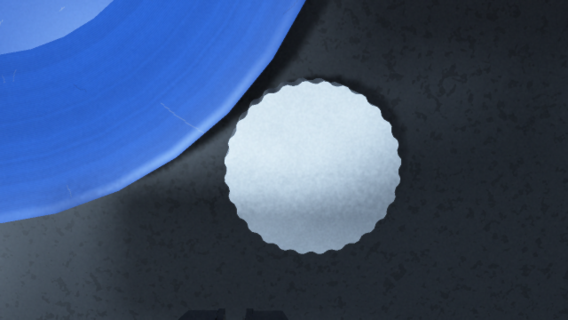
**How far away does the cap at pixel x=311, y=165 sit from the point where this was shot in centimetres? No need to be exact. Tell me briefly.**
In this image, the depth of the cap at pixel x=311, y=165 is roughly 14 cm.

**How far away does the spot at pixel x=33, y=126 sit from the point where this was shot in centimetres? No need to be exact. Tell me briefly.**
In this image, the depth of the spot at pixel x=33, y=126 is roughly 14 cm.

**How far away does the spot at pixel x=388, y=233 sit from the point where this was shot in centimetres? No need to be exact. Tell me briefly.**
In this image, the depth of the spot at pixel x=388, y=233 is roughly 16 cm.

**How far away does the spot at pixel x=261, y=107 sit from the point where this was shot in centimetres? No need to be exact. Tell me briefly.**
In this image, the depth of the spot at pixel x=261, y=107 is roughly 13 cm.

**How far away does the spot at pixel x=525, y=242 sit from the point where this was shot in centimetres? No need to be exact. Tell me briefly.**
In this image, the depth of the spot at pixel x=525, y=242 is roughly 16 cm.

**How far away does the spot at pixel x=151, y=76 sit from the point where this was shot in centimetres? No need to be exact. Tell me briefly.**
In this image, the depth of the spot at pixel x=151, y=76 is roughly 13 cm.

